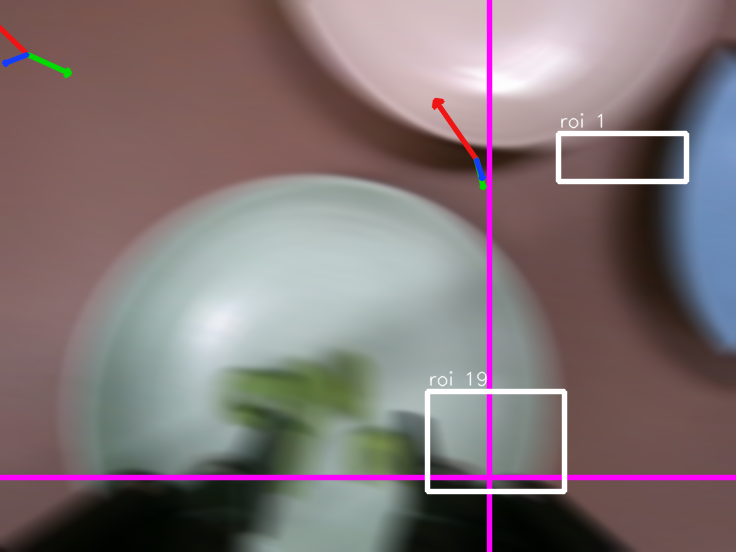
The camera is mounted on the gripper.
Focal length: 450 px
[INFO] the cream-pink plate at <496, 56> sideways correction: Right: 2.7 inches
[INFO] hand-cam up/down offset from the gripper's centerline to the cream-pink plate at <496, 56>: Up: 6.4 inches
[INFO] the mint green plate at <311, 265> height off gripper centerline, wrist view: Up: 2.6 inches
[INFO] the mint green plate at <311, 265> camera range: 8.1 inches
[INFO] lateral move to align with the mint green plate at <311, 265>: Left: 0.7 inches
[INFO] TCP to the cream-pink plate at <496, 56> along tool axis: 2.3 inches
